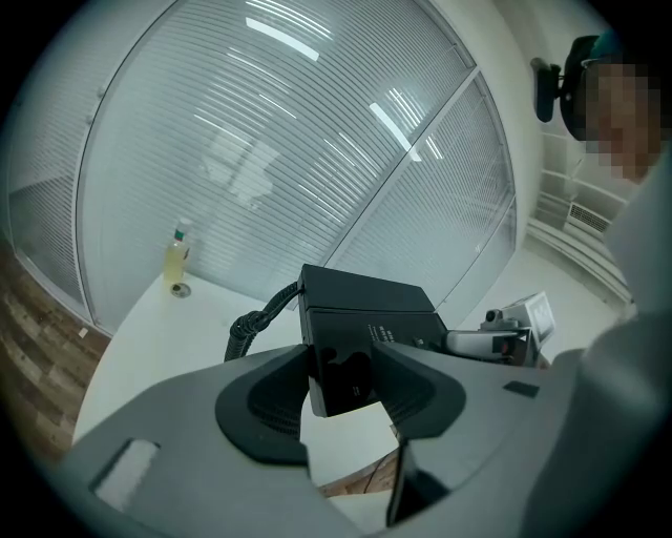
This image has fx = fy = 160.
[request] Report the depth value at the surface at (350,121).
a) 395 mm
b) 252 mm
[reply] a
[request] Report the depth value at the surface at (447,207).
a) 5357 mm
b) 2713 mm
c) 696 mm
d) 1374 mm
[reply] c
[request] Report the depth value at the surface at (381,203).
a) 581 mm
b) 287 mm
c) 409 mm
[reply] a
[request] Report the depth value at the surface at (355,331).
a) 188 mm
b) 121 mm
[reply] b
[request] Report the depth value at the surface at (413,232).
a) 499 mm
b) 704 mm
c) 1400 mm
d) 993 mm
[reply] b
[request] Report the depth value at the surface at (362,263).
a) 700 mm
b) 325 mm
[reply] a
